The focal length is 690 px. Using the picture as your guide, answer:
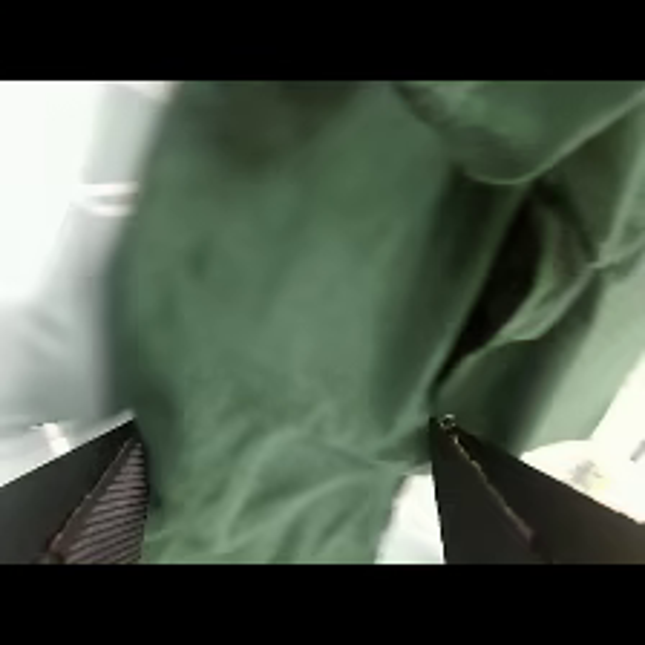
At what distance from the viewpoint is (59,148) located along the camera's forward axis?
0.419 ft

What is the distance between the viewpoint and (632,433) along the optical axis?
2.384 ft

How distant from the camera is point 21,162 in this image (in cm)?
12.5

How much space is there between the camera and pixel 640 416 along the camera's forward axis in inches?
27.77

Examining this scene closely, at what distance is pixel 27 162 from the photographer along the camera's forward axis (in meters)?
0.126

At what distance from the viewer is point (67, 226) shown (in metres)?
0.137

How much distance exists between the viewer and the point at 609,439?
2.155ft

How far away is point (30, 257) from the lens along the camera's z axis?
136 mm
